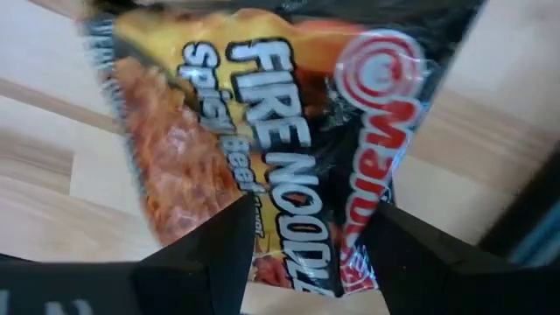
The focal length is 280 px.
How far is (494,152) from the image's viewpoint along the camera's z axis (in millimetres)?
155

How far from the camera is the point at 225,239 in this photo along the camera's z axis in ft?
0.22

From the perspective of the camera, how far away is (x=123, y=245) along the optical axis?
0.17m

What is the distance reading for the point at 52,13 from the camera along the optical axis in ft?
0.38

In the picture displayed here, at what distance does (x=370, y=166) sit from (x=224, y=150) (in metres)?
0.05

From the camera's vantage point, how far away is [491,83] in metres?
0.14

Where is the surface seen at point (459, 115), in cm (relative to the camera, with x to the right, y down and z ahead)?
(9.1, -2.3, 14.6)

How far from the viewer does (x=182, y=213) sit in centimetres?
10.7

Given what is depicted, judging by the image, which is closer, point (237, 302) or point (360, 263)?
point (237, 302)

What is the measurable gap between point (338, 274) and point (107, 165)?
12.6 centimetres

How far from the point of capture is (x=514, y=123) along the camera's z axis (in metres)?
0.15

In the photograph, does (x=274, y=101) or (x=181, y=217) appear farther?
(x=181, y=217)

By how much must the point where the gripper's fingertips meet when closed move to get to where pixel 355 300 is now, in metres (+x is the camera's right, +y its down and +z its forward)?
(0.040, 0.082, 0.089)

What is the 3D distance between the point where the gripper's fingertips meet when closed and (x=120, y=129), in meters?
0.10

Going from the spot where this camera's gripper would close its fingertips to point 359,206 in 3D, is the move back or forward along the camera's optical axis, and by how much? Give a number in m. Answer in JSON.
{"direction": "back", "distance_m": 0.021}

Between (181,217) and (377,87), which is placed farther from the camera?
(181,217)

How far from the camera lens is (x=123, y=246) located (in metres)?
0.17

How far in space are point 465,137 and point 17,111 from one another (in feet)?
0.74

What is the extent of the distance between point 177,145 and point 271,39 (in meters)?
0.05

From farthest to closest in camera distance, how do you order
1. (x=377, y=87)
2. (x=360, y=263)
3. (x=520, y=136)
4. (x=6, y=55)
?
(x=520, y=136), (x=6, y=55), (x=360, y=263), (x=377, y=87)

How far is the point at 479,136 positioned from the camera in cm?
15.1

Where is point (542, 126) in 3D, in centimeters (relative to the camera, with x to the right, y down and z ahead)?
(13.8, -1.7, 15.0)

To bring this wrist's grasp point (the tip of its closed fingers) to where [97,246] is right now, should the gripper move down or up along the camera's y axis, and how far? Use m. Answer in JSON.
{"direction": "down", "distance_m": 0.034}

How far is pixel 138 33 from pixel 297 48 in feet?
0.16

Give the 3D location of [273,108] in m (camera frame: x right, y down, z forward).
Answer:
(-0.003, -0.014, 0.083)

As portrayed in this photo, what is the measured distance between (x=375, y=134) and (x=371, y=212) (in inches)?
1.06

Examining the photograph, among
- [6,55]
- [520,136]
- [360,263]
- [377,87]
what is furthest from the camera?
[520,136]
